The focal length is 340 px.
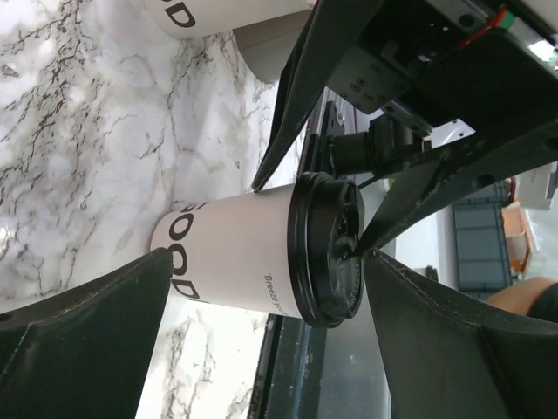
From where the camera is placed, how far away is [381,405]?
2.308 feet

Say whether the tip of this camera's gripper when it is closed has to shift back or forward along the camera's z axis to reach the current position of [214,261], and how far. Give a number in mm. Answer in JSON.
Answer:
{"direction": "forward", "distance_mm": 40}

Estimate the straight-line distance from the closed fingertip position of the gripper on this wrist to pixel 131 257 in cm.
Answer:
10.5

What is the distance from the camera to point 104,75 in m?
0.20

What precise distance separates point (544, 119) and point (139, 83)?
22.4 cm

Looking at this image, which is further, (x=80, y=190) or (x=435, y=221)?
(x=435, y=221)

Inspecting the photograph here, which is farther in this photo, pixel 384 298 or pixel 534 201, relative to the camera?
pixel 534 201

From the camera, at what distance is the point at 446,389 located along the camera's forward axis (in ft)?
0.25

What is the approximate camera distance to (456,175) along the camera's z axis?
0.542ft

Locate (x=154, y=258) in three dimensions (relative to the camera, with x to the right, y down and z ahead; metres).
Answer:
(-0.049, 0.017, 0.131)

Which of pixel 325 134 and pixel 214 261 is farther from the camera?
pixel 325 134

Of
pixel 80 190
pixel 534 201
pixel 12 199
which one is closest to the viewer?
pixel 12 199

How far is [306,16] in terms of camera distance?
0.992 feet

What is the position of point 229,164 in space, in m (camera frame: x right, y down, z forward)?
(-0.047, -0.044, 0.309)

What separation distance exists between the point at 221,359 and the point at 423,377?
0.722 feet

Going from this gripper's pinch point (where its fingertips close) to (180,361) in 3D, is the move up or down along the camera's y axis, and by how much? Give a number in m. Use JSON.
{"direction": "down", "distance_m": 0.085}

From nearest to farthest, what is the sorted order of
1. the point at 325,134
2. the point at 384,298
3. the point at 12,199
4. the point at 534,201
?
the point at 384,298 → the point at 12,199 → the point at 325,134 → the point at 534,201

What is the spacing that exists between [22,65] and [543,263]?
2689 mm

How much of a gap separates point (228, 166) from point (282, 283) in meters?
0.17

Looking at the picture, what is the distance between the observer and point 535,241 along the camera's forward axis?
217.6 centimetres

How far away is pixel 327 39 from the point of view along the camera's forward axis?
13.9 cm

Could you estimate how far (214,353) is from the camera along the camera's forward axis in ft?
0.89

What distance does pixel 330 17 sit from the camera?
5.19 inches

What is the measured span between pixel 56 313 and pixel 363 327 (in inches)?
24.39

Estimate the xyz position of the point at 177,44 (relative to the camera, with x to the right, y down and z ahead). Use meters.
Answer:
(-0.080, -0.130, 0.260)

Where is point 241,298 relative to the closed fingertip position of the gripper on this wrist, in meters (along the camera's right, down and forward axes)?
(-0.016, 0.028, 0.039)
